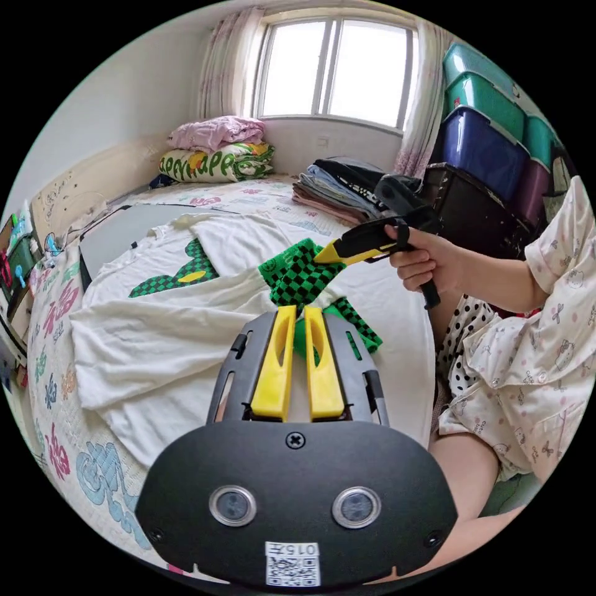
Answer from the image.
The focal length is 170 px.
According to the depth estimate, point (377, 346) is 27.9 centimeters from the camera.
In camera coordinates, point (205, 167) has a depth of 118.3 centimeters.
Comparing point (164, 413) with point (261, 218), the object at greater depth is point (261, 218).
